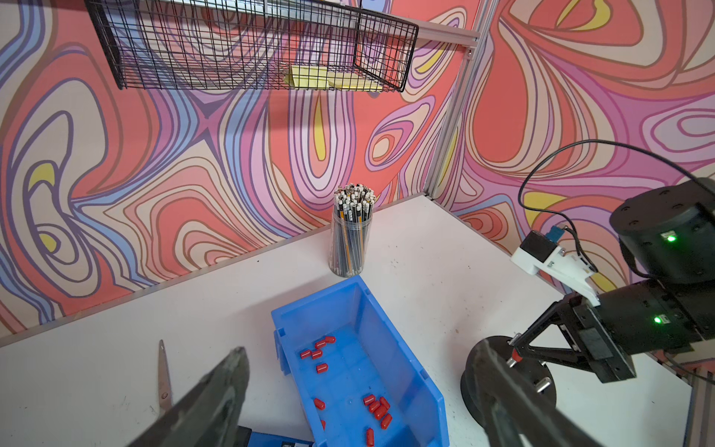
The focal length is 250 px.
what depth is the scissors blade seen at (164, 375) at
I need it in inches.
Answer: Close to 15.1 in.
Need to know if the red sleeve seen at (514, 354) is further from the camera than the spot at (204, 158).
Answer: no
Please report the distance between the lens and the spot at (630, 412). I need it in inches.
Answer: That's 16.6 in.
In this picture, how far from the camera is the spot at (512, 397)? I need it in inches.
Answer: Estimated at 2.7 in.
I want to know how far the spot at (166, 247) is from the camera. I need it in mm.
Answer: 496 mm or so.
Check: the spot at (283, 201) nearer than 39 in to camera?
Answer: yes
